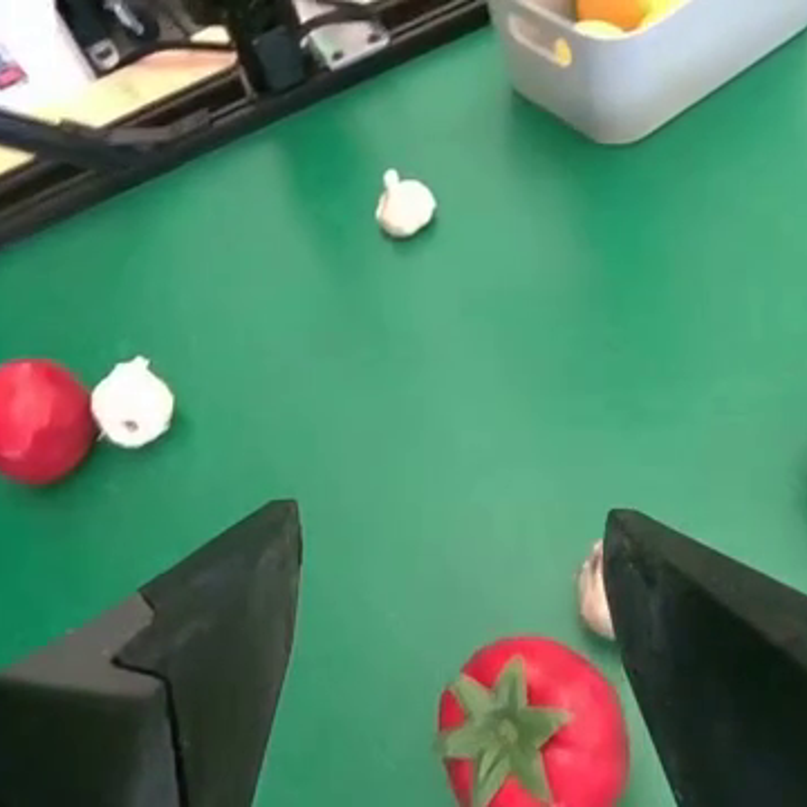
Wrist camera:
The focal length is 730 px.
[request] Sorting the white garlic bulb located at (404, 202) and the red fruit located at (530, 709) by pixel x in descending order, which comes first, the white garlic bulb or the red fruit located at (530, 709)?
[reply] The red fruit.
[request] Turn this picture upside down. Is the white garlic bulb then on the left or right of the red fruit located at (530, 709)?
[reply] Right.
